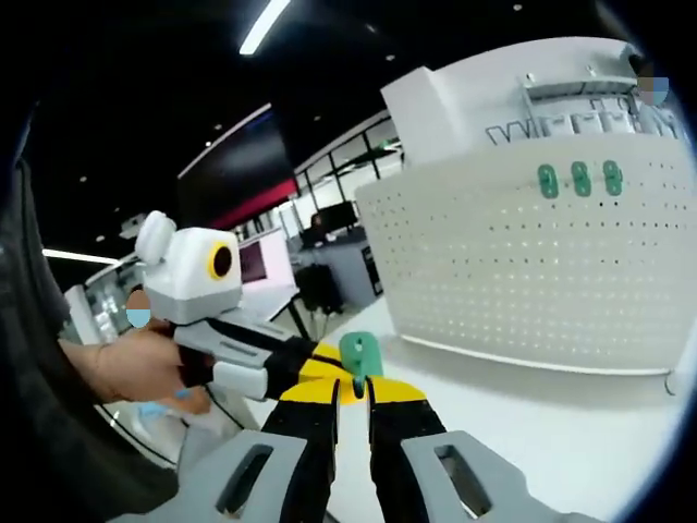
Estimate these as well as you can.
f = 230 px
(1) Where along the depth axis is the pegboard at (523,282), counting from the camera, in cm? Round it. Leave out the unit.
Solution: 28
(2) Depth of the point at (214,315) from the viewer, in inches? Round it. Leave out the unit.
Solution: 6
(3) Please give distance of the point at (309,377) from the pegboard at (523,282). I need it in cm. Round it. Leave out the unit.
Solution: 33
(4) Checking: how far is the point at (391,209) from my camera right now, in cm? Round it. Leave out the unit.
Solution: 42
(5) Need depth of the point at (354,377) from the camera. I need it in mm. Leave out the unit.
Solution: 130
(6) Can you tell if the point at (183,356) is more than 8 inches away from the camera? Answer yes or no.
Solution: No.
